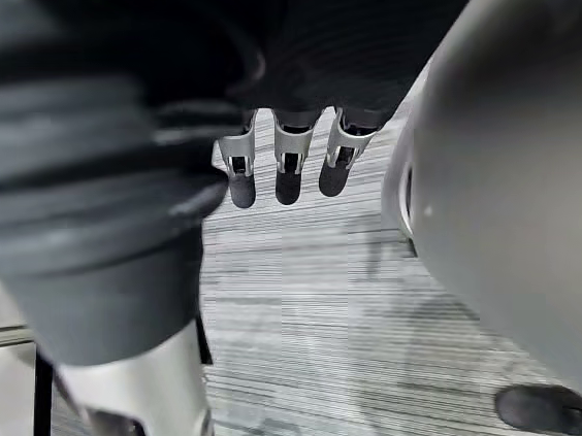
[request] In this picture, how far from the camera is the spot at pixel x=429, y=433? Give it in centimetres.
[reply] 52.5 cm
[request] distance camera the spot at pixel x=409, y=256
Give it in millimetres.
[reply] 566 mm
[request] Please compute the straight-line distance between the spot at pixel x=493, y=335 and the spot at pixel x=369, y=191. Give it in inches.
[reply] 12.0 in
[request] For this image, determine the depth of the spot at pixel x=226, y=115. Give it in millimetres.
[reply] 53 mm
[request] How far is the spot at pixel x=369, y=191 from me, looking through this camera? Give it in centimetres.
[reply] 61.0 cm
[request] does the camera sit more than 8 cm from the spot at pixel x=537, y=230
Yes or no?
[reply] yes
